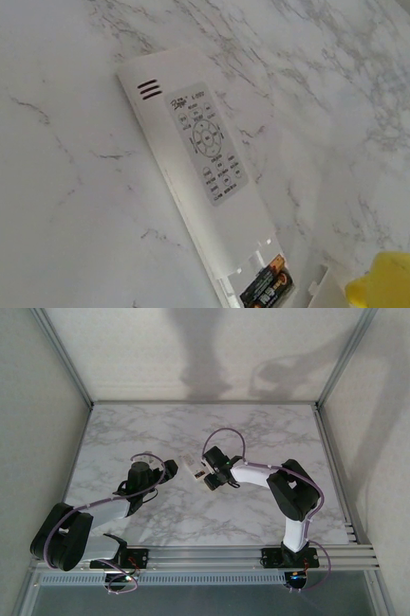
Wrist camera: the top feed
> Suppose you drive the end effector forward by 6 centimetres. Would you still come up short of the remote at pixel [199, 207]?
Yes.
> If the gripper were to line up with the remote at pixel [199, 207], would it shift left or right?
Right.
